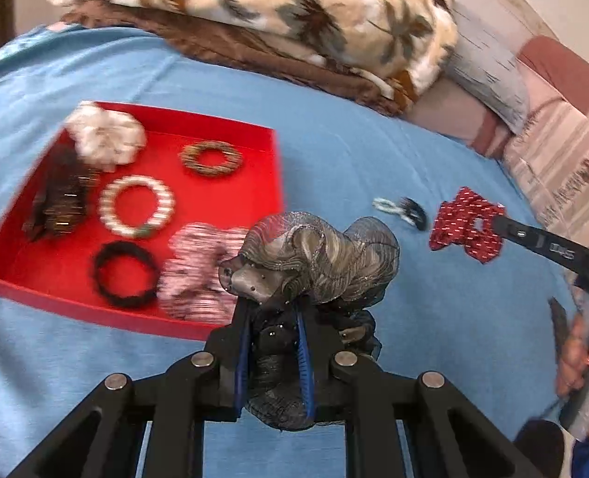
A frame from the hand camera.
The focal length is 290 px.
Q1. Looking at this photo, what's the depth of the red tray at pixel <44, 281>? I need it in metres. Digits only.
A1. 0.153

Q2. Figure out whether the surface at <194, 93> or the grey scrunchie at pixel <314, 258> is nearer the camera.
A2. grey scrunchie at pixel <314, 258>

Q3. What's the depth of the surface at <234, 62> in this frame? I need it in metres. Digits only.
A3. 0.467

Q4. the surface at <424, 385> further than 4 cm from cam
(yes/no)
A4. Yes

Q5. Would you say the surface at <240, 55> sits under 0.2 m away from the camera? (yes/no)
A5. No

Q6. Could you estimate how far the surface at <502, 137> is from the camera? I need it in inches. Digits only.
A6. 26.0

